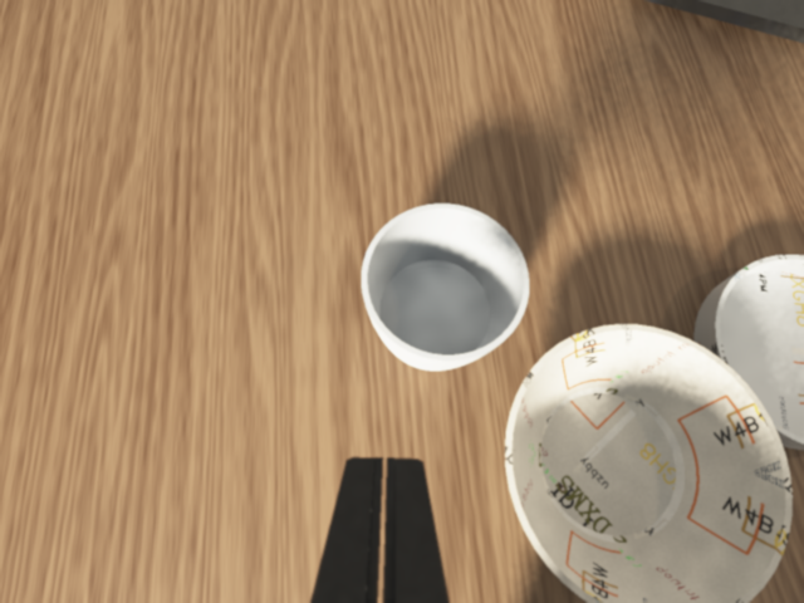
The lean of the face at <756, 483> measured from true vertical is 31 degrees.
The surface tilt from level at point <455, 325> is 0 degrees.
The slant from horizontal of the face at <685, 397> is 56 degrees.
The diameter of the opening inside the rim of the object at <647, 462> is 80 millimetres.
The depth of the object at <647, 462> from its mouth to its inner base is 26 millimetres.
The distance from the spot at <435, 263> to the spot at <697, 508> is 121 millimetres.
